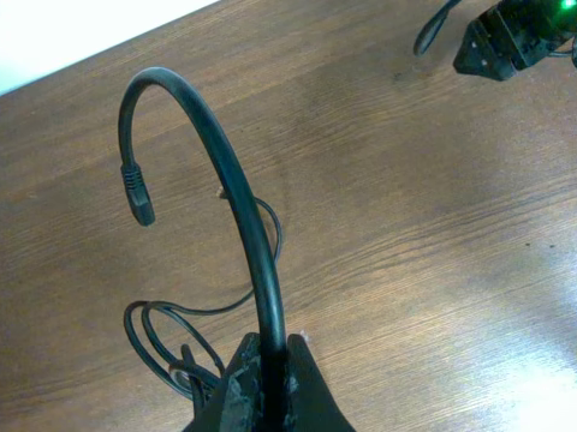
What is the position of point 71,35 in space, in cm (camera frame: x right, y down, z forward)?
(-28.1, -23.4, 49.5)

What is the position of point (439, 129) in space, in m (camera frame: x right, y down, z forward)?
(0.184, -0.106, 0.478)

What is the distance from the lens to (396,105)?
487 mm

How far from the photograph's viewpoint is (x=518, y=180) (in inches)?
18.14

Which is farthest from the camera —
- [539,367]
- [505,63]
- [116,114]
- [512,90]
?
[116,114]

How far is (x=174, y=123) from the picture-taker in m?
0.512

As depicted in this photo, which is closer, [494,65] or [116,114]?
[494,65]

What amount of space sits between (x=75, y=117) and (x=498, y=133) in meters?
0.549

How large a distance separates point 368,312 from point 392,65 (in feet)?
1.012

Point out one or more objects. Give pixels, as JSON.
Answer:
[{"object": "thin black cables", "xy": [254, 234]}]

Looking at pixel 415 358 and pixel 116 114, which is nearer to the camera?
pixel 415 358

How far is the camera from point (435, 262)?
0.456 metres

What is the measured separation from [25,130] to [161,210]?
23.5cm

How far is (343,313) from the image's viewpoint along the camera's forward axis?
457mm

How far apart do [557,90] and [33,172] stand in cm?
67.9

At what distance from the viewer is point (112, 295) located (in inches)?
19.12

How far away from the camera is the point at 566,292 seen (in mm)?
439

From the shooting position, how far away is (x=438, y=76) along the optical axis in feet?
1.600
